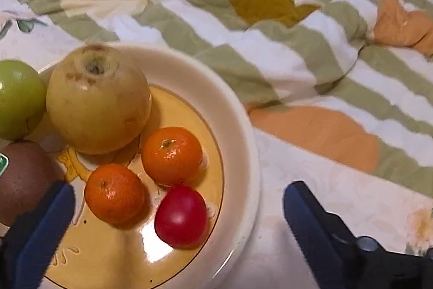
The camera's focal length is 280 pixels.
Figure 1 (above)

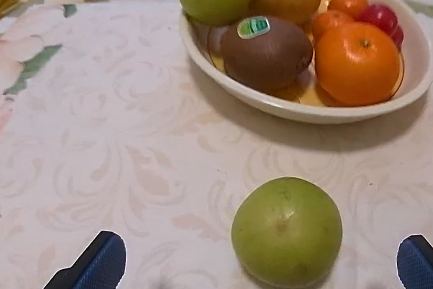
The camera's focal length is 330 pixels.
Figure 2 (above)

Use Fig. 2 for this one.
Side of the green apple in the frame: right.
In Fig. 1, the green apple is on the left.
